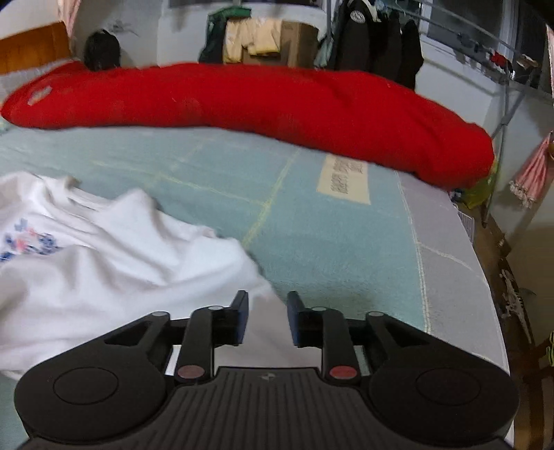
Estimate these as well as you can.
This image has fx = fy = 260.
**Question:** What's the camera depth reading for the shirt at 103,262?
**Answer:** 0.192 m

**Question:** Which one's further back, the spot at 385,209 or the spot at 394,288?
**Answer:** The spot at 385,209

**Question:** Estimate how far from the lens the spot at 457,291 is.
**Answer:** 0.232 m

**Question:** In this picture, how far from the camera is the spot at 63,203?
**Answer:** 0.243 m

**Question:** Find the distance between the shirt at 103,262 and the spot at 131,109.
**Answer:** 0.417 m

